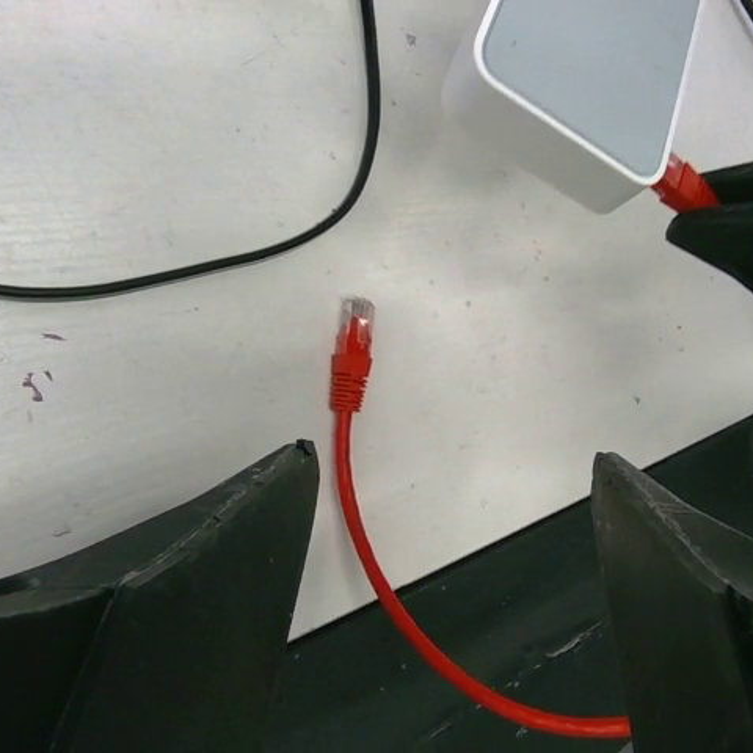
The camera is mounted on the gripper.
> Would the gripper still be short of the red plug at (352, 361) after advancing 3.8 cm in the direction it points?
yes
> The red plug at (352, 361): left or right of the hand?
The side of the gripper that the red plug at (352, 361) is on is the left.
